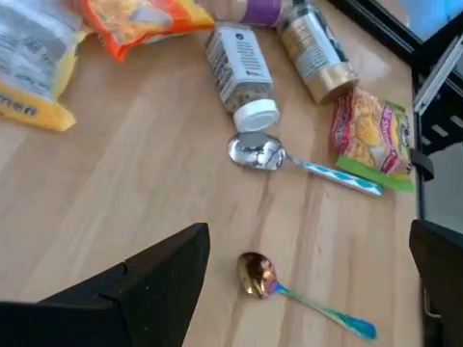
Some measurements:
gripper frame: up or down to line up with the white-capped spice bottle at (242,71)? up
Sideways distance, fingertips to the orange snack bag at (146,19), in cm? left: 12.5 centimetres
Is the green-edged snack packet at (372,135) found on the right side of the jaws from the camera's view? yes
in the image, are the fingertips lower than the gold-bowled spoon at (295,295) no
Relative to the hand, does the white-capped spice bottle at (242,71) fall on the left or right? left
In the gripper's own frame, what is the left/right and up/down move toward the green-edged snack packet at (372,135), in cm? right: 10.2 centimetres, then down: 2.5 centimetres
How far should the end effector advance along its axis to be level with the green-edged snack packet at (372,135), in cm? about 27.2 centimetres
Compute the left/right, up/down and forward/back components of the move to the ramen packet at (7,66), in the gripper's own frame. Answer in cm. left: 18.2 centimetres, then up: 5.4 centimetres, then forward: 11.0 centimetres
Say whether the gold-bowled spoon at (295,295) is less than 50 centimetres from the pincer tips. yes
